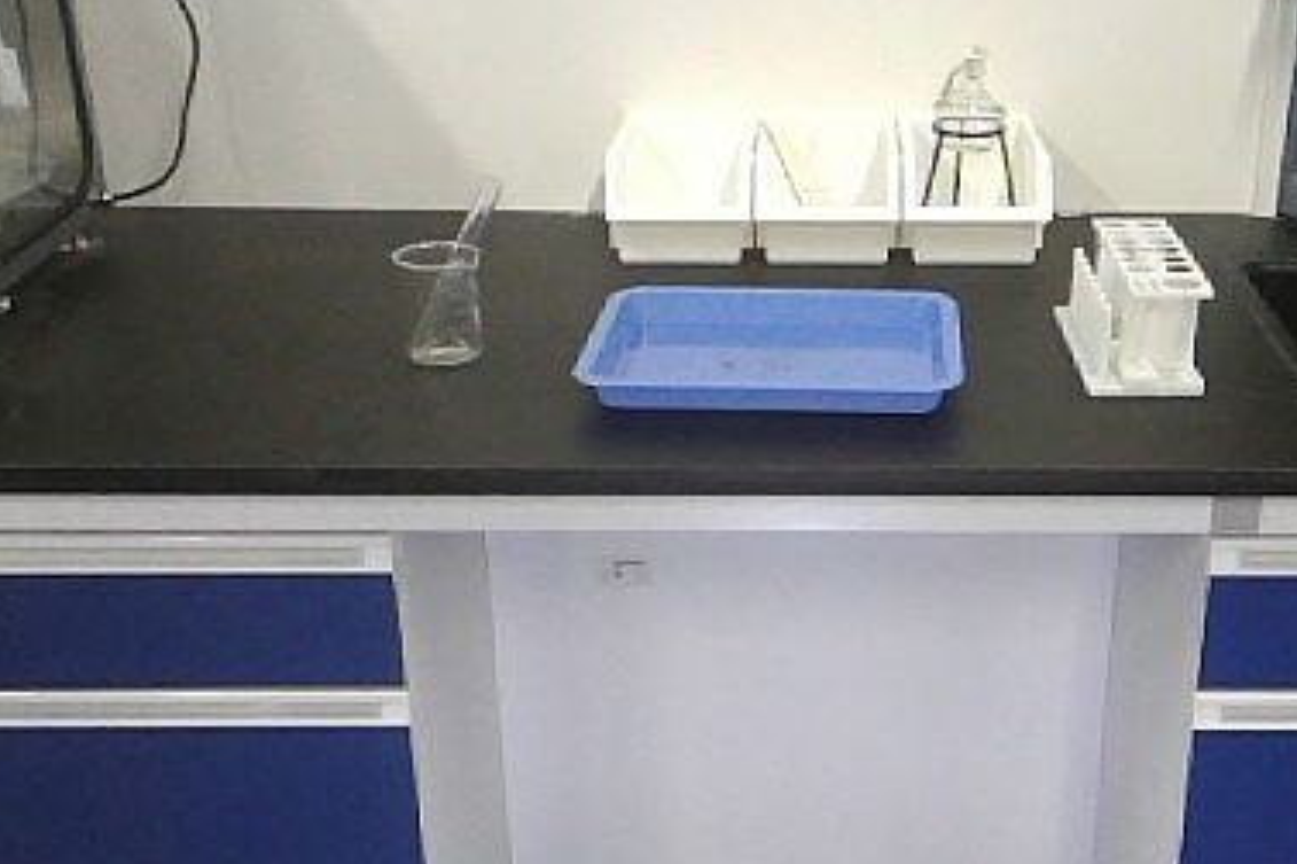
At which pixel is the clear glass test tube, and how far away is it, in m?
(486, 184), 1.969 m
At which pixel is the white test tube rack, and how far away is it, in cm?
(1130, 321), 147.3 cm
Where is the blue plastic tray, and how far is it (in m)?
(734, 339), 1.624 m
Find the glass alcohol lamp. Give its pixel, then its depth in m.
(968, 118), 1.871 m
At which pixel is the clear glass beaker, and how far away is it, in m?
(442, 294), 1.497 m
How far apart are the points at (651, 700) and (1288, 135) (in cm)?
94.9
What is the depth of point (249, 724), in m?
1.47
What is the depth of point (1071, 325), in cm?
155.0
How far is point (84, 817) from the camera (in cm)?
150.3
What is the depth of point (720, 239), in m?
1.78
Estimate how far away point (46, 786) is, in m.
1.49
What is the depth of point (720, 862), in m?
1.93
